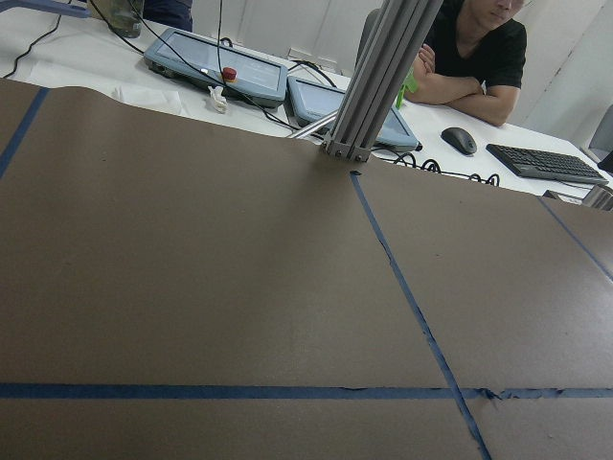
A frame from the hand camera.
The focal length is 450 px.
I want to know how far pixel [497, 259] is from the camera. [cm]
59.3
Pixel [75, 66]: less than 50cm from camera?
No.
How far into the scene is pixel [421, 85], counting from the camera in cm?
133.1
